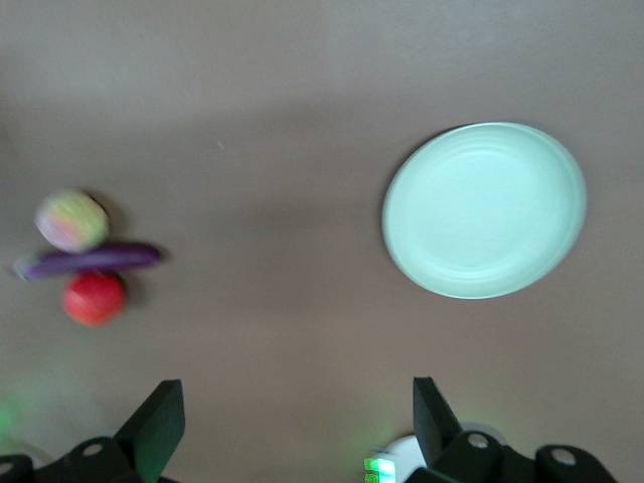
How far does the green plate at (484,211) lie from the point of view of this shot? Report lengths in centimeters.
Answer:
It's about 48.2 centimeters away.
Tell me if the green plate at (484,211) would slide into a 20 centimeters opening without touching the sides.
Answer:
nope
